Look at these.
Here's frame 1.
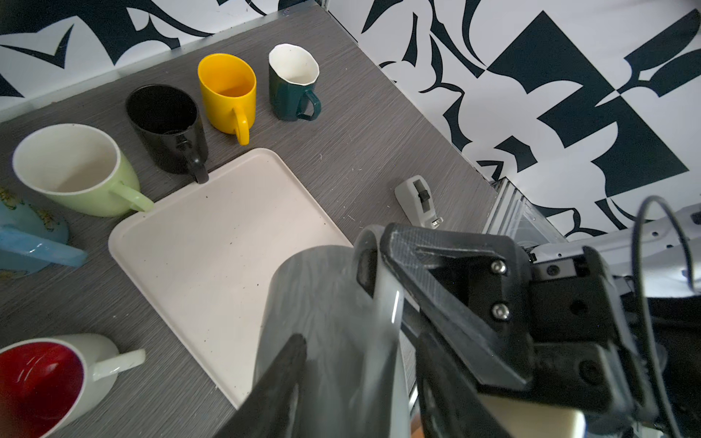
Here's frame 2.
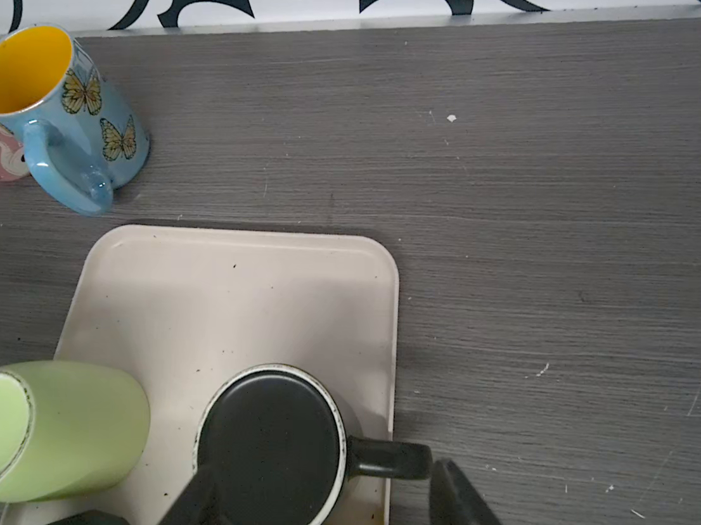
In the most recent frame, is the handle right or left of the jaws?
left
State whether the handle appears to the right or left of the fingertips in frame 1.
left
